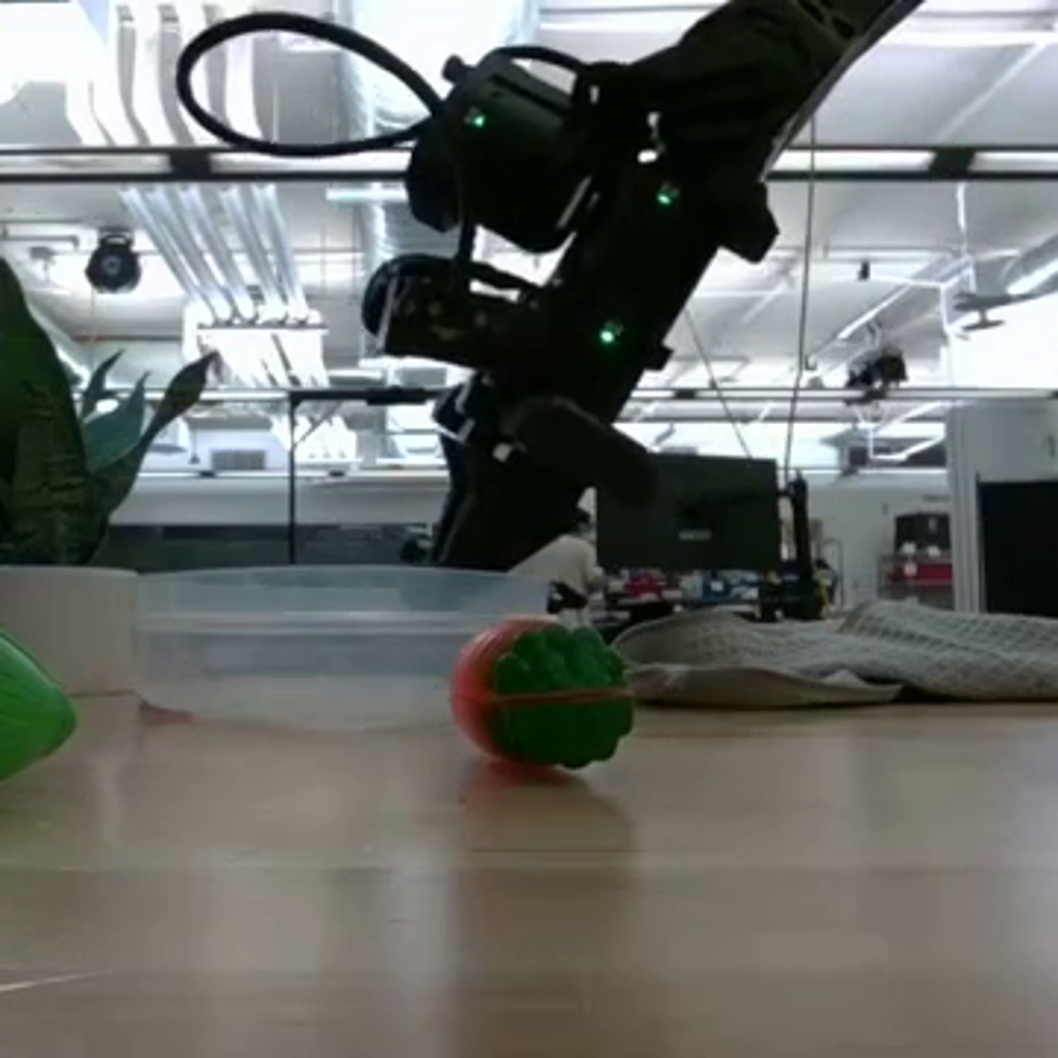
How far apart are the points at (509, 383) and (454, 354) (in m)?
0.03
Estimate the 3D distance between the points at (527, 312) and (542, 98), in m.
0.10
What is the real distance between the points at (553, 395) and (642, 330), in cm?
8.8
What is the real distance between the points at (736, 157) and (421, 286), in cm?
14.6
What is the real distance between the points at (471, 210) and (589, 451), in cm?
14.7
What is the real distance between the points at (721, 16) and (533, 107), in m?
0.08
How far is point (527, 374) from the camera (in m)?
0.39
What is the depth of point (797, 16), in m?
0.39
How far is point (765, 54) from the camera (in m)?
0.37
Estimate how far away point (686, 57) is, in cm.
37.6
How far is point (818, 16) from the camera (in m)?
0.39
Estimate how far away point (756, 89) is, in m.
0.38
